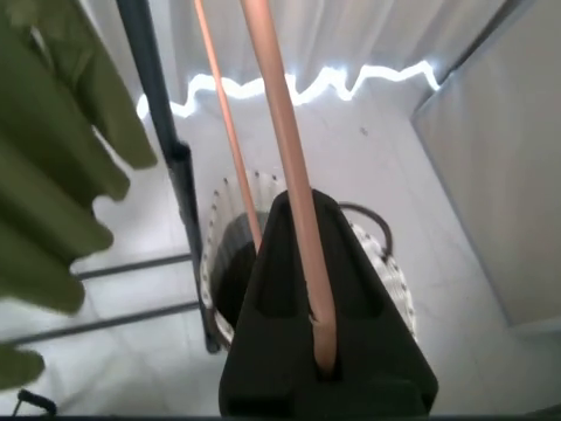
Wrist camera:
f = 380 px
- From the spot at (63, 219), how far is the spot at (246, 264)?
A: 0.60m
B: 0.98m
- A: 0.60m
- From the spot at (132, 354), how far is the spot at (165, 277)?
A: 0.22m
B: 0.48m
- A: 0.22m
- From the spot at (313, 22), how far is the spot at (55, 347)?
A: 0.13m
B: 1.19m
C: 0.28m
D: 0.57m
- B: 1.19m
